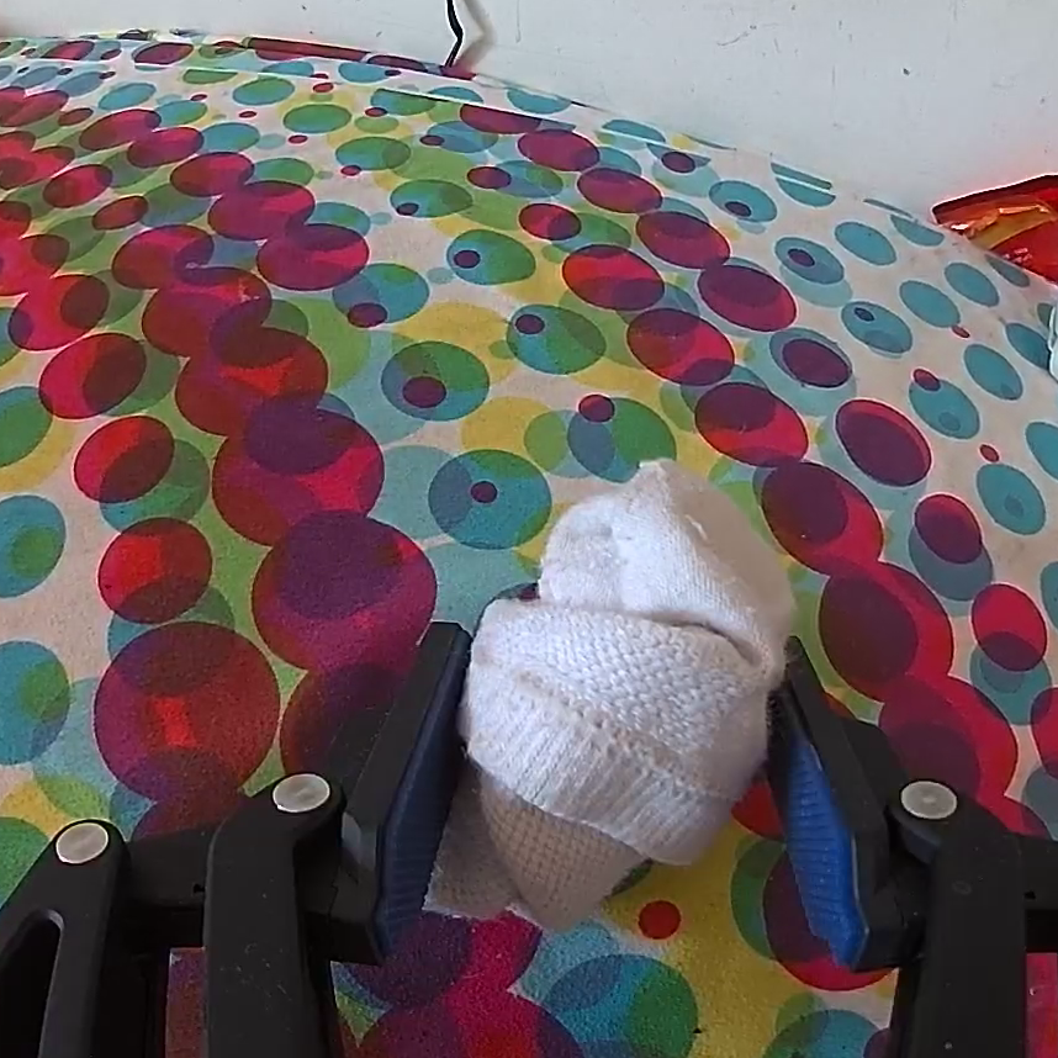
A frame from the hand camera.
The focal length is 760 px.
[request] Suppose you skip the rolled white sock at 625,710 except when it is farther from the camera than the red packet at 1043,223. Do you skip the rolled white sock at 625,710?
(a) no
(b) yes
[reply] b
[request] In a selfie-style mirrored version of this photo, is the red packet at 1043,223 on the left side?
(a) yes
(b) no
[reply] a
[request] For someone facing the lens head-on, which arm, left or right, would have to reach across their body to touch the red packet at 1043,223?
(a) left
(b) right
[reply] b
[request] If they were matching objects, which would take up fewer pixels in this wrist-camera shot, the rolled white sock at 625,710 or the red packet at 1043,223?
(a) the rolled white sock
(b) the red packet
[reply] b
